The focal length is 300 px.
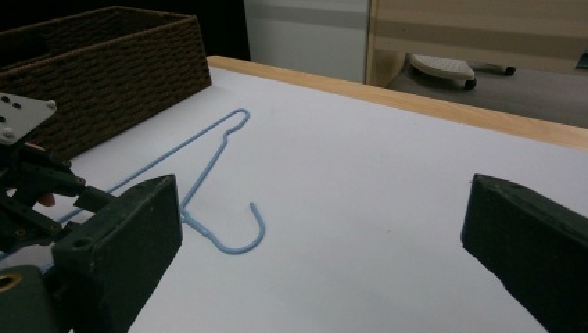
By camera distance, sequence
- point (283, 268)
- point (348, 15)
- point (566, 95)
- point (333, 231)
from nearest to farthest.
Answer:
point (283, 268) → point (333, 231) → point (348, 15) → point (566, 95)

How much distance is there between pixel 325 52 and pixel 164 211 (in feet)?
5.314

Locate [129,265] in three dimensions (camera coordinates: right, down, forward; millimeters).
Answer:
(-37, 22, 67)

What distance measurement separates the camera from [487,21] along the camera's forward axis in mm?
1156

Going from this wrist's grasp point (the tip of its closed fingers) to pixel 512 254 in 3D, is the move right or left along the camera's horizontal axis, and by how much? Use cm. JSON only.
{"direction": "right", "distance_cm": 4.7}

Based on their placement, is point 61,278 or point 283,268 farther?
point 283,268

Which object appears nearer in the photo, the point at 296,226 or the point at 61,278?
the point at 61,278

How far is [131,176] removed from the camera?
36.9cm

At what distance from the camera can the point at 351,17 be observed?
4.587ft

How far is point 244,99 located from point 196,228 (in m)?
0.275

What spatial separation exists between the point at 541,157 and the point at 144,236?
0.409 m

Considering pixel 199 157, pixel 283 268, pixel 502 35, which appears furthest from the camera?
pixel 502 35

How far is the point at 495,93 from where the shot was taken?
5.345ft

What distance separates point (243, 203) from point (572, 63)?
4.488ft

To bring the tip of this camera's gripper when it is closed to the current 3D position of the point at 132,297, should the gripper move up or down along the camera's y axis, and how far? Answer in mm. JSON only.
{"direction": "down", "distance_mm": 23}

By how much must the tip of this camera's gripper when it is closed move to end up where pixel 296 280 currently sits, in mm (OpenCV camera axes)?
(-7, 87, 133)

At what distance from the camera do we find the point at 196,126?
17.73 inches

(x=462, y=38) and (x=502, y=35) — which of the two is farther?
(x=462, y=38)

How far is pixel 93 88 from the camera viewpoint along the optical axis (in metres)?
0.400

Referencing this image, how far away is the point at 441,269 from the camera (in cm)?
24.1

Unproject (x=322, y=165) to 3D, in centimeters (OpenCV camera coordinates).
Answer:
(3.4, 0.0, 35.6)

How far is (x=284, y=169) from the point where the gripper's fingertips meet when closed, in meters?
0.244

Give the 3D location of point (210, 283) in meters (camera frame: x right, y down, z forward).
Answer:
(-0.069, 0.098, 0.249)

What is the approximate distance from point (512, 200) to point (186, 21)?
52.5 cm

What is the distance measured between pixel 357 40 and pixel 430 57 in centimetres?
62.1

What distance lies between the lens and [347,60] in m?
1.530

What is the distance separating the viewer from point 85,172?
382mm
